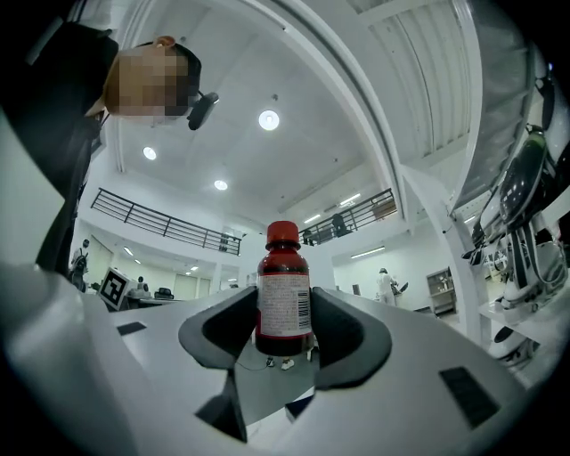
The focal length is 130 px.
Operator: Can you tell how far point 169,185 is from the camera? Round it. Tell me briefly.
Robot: 4.9m.
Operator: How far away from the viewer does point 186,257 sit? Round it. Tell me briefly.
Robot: 4.2m from the camera.
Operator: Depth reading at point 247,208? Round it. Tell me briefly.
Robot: Maybe 7.4m.
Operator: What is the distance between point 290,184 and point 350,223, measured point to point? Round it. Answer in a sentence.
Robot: The distance is about 3.3m.
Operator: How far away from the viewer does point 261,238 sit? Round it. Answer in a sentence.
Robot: That's 4.8m.
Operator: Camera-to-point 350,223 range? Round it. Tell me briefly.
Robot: Looks like 4.7m.
